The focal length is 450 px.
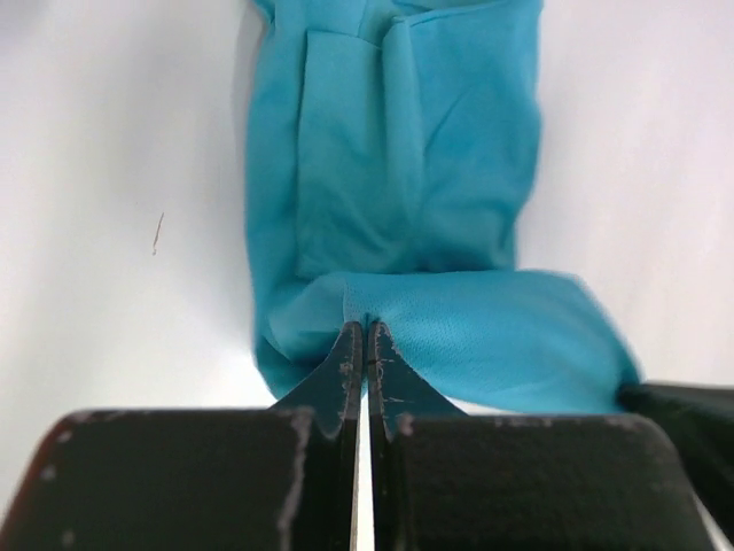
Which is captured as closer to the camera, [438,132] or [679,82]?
[438,132]

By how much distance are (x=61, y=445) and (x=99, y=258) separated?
25.5 cm

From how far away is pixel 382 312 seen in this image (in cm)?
16.0

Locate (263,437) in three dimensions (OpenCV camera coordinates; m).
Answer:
(-0.008, 0.012, 0.033)

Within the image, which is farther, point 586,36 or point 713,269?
point 713,269

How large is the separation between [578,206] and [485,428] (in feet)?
1.235

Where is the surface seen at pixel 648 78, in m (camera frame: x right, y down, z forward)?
(0.233, -0.168, 0.373)

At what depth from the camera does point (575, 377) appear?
0.661 ft

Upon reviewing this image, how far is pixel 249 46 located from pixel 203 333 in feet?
0.572

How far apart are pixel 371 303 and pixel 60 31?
22.1cm

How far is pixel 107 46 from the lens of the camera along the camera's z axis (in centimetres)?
23.7

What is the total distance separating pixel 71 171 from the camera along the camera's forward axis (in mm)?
240

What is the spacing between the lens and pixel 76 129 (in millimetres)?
238

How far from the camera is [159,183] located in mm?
256

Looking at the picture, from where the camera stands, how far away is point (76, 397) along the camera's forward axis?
25.7 cm

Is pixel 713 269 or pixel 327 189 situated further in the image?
pixel 713 269

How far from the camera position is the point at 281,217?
11.03 inches

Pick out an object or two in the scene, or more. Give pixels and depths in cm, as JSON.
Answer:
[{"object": "teal cloth", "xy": [396, 161], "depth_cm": 28.7}]
